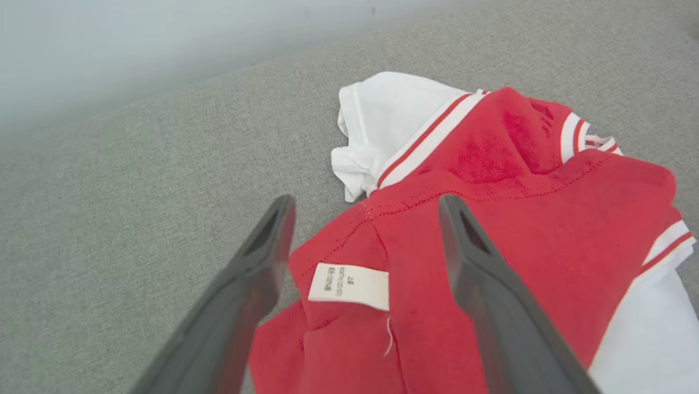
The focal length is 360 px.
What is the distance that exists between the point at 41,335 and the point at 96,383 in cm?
4.8

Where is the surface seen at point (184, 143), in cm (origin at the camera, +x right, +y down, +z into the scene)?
(-12.4, -4.0, 27.4)

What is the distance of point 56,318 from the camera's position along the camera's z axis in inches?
8.69

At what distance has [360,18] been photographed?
1.507 feet

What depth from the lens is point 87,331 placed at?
0.217 meters

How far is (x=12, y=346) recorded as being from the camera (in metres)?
0.215

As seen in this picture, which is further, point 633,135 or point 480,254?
point 633,135

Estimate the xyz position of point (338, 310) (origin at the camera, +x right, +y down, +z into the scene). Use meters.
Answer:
(-0.005, 0.048, 0.159)

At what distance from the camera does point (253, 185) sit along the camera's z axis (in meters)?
0.253

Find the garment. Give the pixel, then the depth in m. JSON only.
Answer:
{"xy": [519, 208], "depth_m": 0.181}

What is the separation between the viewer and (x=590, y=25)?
1.073ft

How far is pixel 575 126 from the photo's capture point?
0.227 meters

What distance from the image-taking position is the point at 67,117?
418mm

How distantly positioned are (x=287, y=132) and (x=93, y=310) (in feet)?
0.542

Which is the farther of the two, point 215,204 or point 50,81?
point 50,81

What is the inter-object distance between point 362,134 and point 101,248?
0.184 metres

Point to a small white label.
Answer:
(349,286)

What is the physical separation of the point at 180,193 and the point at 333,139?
0.113 meters

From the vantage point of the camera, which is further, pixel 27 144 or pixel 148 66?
pixel 148 66
